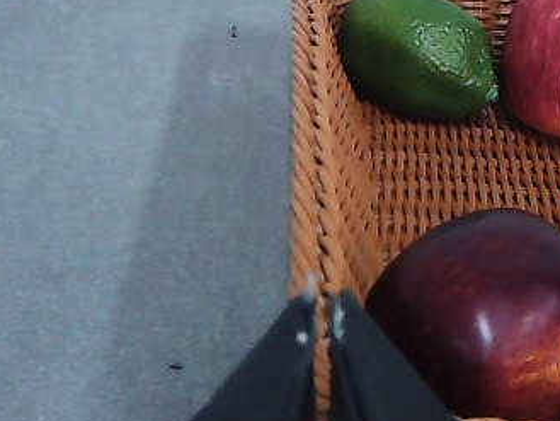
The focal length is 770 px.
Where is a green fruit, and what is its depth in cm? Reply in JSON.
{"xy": [416, 50], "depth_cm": 34.8}
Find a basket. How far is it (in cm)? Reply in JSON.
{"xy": [378, 174], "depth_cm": 33.5}
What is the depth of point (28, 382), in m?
0.247
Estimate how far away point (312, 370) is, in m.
0.102
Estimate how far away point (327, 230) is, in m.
0.220
